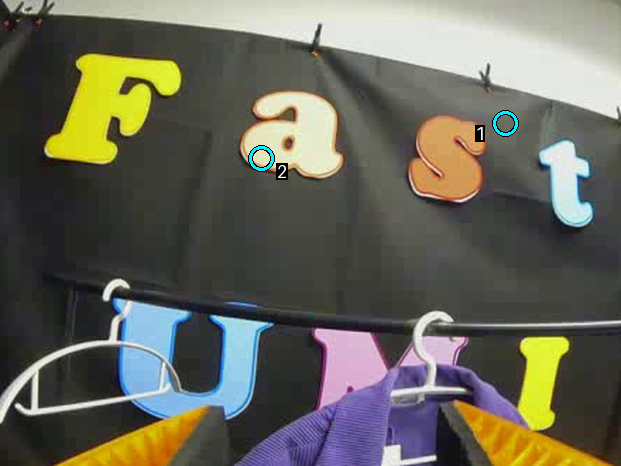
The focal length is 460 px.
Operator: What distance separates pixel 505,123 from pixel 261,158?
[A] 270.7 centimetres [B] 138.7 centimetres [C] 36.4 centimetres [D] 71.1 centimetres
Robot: D
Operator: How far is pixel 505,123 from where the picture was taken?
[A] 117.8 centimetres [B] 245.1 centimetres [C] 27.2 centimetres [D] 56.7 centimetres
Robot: A
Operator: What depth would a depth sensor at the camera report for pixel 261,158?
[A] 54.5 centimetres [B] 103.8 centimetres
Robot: B
